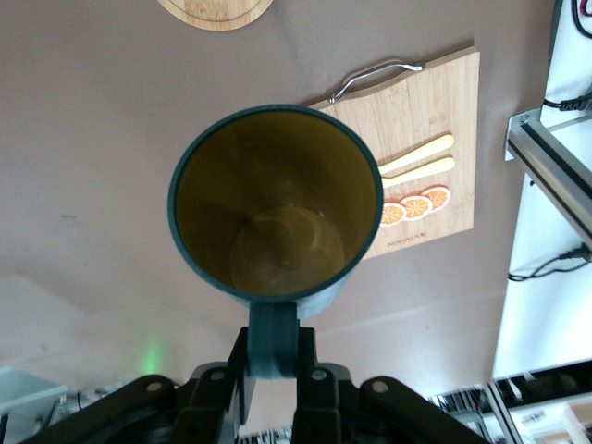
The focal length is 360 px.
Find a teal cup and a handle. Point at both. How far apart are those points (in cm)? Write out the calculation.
Teal cup: at (276, 190), depth ≈ 18.8 cm
Handle: at (440, 143), depth ≈ 48.5 cm
Gap across the image ≈ 22.5 cm
Depth gap = 48.5 - 18.8 = 29.7 cm
Distance = sqrt(gap across the image^2 + depth gap^2) = sqrt(22.5^2 + 29.7^2) = 37.3 cm
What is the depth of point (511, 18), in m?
0.396
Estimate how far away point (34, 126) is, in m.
0.426
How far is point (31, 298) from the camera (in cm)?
67.0
